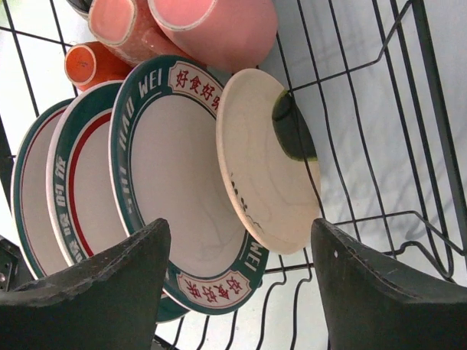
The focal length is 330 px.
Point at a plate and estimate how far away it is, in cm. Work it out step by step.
Position in the image: (167, 179)
Endpoints: (145, 61), (216, 313)
Size in pixels = sqrt((216 - 145)**2 + (313 - 61)**2) = 262 px
Physical size ~ 17.7 cm
Depth = focal length * physical size / size in pixels = 330 * 17.7 / 262 = 22.3 cm
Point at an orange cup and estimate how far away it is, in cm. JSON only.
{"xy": [93, 65], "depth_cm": 30.6}
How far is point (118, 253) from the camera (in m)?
0.10
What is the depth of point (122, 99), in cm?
19.1
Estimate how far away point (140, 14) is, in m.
0.25
